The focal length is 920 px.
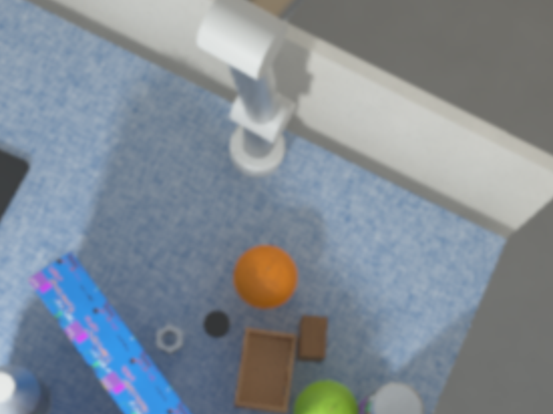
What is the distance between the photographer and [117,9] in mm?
1296

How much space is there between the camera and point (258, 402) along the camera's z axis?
1.190 meters

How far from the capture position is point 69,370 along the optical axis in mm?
1189

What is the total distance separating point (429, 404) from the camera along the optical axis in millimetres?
1209

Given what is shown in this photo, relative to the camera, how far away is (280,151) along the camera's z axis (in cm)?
126.7

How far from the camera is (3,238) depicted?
1237 mm
